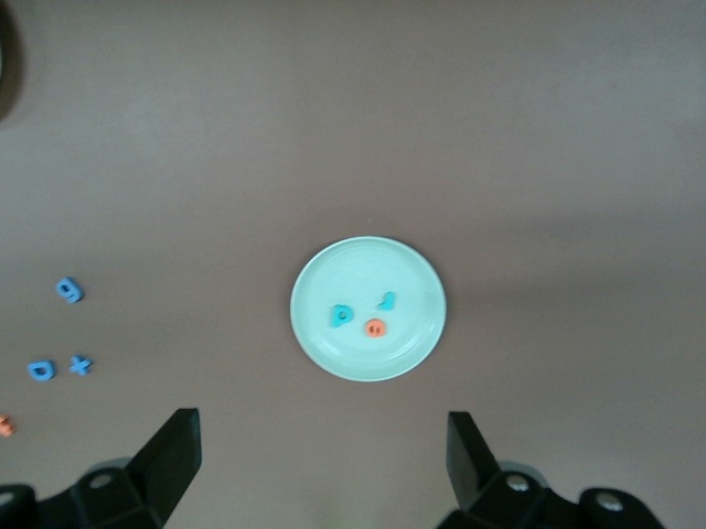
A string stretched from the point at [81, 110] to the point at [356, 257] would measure 15.2 inches.
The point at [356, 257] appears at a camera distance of 21.8 inches.
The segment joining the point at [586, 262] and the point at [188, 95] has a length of 21.3 inches.
